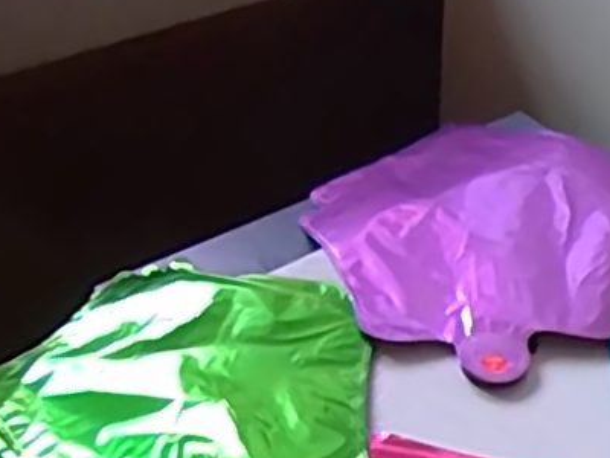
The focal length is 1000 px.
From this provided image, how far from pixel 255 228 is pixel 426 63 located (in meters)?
0.626

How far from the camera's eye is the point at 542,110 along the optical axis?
123.2 cm

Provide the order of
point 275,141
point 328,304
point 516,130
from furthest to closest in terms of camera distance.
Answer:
1. point 275,141
2. point 516,130
3. point 328,304

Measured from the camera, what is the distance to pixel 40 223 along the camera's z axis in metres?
1.290

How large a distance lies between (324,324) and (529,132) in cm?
31.0

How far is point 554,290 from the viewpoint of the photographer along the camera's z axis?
66.1 centimetres

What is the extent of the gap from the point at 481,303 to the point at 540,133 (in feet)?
0.819

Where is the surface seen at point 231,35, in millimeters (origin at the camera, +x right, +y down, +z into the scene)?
(-88, -230, 1216)

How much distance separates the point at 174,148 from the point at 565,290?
0.756 metres

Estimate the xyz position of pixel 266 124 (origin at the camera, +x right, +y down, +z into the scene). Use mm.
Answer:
(-51, -138, 1339)

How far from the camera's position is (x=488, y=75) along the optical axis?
1.207 m

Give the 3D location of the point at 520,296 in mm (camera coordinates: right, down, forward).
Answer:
(144, 45, 662)

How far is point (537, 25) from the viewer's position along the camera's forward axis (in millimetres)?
1190

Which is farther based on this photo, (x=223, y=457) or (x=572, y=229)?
(x=572, y=229)

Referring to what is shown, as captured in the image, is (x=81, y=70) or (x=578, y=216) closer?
(x=578, y=216)

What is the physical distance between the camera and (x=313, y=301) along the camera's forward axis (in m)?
0.677

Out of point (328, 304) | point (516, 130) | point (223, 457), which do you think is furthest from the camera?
point (516, 130)

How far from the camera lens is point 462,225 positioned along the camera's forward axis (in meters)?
0.730

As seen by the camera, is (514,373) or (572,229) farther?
(572,229)

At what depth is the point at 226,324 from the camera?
657mm

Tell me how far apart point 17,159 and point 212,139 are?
0.847ft

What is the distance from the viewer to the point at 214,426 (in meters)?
0.567

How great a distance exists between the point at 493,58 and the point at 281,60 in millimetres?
265
